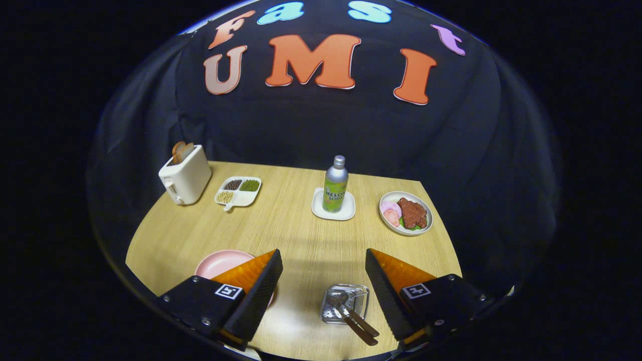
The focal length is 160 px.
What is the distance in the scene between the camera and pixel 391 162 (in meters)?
0.71

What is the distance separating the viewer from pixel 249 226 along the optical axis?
1.403 feet

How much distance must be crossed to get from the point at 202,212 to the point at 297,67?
2.274 feet

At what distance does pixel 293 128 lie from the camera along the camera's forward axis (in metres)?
0.66

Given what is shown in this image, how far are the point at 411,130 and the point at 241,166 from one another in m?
0.77

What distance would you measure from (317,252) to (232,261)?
0.712 ft

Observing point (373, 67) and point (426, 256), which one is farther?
point (373, 67)

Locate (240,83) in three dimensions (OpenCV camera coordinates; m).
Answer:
(-0.375, -0.529, 0.512)

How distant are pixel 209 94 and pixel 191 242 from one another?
2.604ft

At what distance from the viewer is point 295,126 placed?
2.136 feet

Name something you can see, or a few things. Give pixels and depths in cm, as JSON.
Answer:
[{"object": "table", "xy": [301, 235], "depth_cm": 42.1}]

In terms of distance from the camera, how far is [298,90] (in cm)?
53.3

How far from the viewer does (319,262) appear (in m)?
0.36

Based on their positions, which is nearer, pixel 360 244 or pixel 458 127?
pixel 360 244

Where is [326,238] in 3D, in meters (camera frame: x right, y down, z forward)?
(0.005, 0.157, 0.418)

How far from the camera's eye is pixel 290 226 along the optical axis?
44.4 centimetres

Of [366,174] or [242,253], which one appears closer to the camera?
[242,253]

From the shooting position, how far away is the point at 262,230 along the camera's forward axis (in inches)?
16.62
